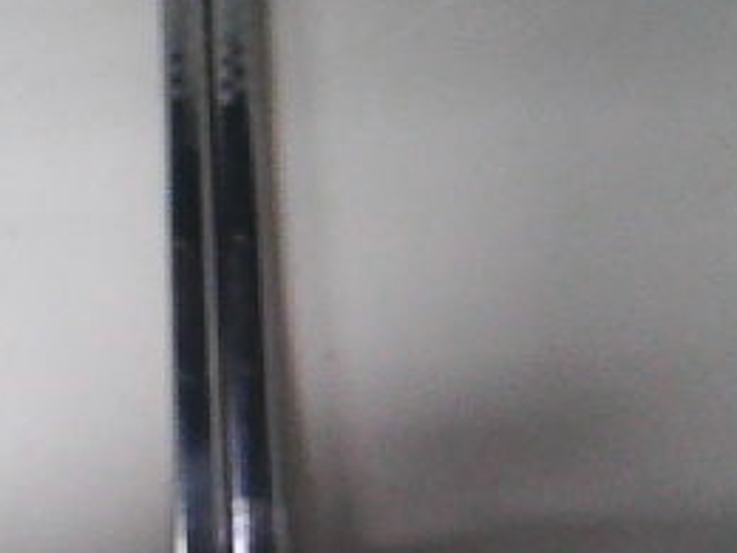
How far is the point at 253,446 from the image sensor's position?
0.409 feet

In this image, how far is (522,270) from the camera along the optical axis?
12.6cm

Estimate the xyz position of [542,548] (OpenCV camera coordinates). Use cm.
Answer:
(1.5, 2.4, 12.6)

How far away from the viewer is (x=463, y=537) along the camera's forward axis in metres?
0.126

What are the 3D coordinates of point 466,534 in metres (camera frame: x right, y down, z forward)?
(0.009, 0.023, 0.126)

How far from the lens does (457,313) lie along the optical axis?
12.6 cm

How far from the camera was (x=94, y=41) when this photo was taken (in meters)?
0.127

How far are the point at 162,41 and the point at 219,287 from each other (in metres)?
0.023

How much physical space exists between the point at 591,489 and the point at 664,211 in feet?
0.083

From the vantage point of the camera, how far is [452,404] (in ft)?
0.415

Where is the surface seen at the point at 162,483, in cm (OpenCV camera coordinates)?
(-1.9, 1.9, 12.7)

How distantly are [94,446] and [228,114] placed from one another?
3.3 centimetres

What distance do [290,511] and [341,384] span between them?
13mm

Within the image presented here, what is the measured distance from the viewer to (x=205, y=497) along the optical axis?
0.408 feet

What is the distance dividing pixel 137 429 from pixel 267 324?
0.016 metres

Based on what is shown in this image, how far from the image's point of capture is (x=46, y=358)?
0.416 feet

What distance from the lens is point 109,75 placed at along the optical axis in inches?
4.99
